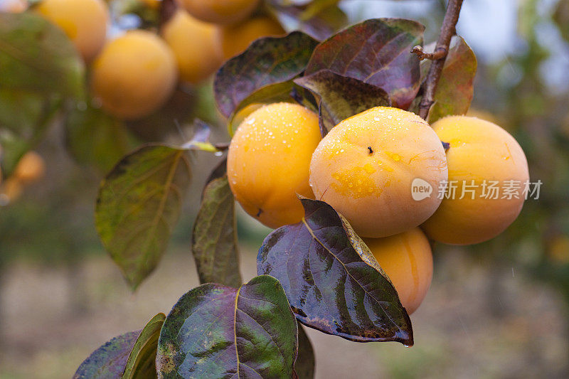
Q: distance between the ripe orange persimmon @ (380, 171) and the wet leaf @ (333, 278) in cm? 6.1 cm
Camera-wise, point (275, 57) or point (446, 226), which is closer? point (446, 226)
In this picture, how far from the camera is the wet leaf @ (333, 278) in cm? 38.2 cm
